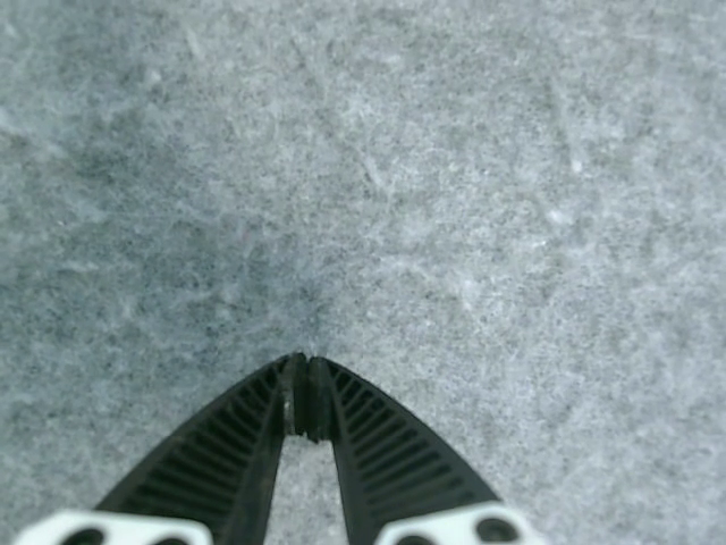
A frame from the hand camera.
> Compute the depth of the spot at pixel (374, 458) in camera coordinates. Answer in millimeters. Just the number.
92
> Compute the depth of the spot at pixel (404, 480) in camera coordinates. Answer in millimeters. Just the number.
87
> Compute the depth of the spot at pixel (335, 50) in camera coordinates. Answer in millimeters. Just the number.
140
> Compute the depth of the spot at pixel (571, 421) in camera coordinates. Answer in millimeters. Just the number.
135
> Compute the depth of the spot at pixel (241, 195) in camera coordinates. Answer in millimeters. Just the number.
137
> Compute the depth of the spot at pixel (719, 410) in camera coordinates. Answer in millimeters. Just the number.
136
